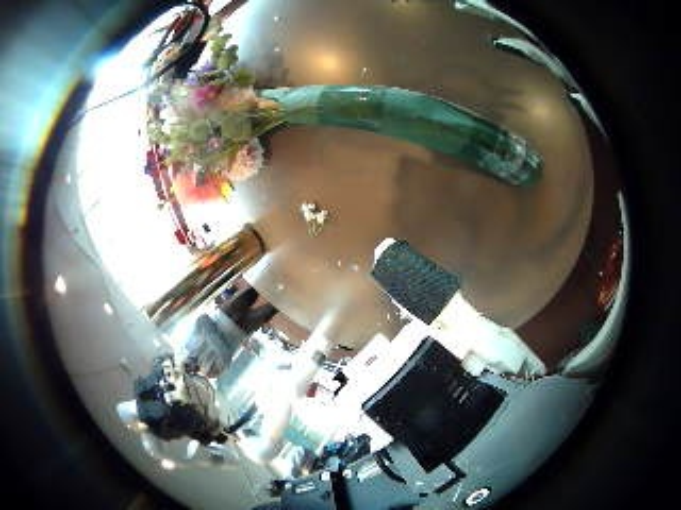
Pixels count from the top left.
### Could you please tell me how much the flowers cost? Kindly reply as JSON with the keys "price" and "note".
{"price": null, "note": "The photo can't show what the flowers cost, so I can't tell."}

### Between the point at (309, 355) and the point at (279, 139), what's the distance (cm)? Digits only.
57.9

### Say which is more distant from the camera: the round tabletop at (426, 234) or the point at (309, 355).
point at (309, 355)

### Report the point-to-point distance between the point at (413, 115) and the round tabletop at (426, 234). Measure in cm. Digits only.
11.6

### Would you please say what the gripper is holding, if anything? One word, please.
Nothing

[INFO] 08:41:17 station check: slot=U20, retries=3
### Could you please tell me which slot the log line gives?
The log line gives the slot as U20.

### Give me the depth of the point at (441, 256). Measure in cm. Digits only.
16.1

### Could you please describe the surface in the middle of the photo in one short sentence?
It is a smooth, brown surface that looks like a tabletop.

